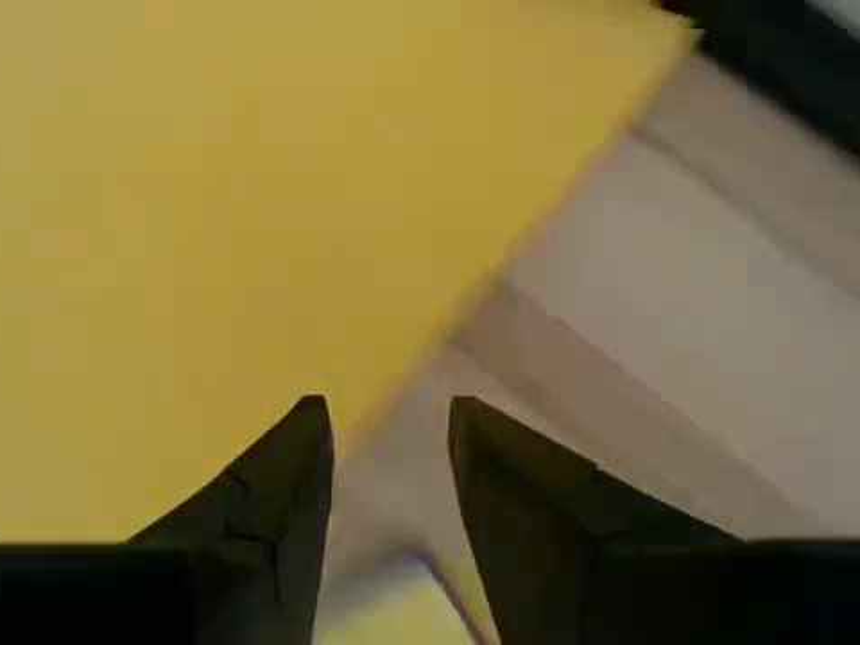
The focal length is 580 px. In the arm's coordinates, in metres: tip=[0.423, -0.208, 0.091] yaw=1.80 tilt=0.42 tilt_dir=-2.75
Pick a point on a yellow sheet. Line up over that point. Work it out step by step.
Yellow sheet: pixel (149, 214)
Where the gripper would land: (395, 392)
Gap right in the image ≈ -0.083 m
Gap up in the image ≈ 0.059 m
Image right, in the arm's axes = (cos(yaw), sin(yaw)) = (cos(1.80), sin(1.80)) = (-0.227, 0.974)
Image up, in the arm's axes = (-sin(yaw), cos(yaw)) = (-0.974, -0.227)
Move = gap right * image right + gap up * image up = -0.083 * (-0.227, 0.974) + 0.059 * (-0.974, -0.227) = (-0.039, -0.094) m
Target = tip + move = (0.423, -0.208) + (-0.039, -0.094) = (0.384, -0.302) m
Length of the move = sqrt((-0.039)^2 + (-0.094)^2) = 0.102 m
Lined up before the move (within 0.02 m)? 0.102 >= 0.02, so no
